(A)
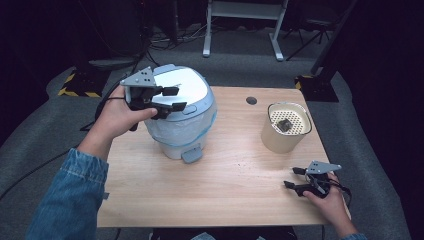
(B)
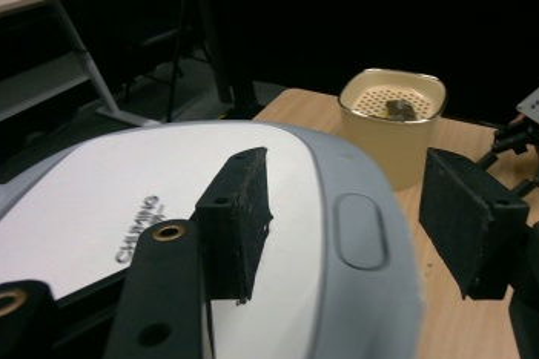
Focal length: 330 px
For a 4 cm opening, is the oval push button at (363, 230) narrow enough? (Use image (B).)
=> yes
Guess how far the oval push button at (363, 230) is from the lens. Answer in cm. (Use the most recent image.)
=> 14.0 cm
